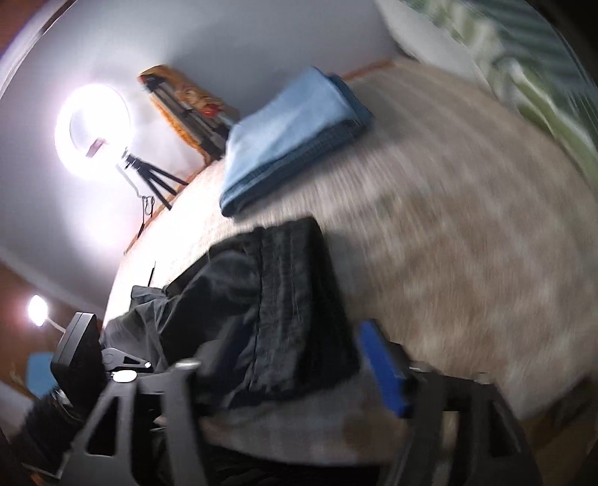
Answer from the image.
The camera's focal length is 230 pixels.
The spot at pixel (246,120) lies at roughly 42.6 centimeters from the camera.
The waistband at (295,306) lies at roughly 17.0 centimeters from the camera.
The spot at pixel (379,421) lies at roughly 12.0 centimeters from the camera.
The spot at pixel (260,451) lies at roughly 14.6 centimeters from the camera.
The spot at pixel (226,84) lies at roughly 41.6 centimeters from the camera.
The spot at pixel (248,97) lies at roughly 45.4 centimeters from the camera.
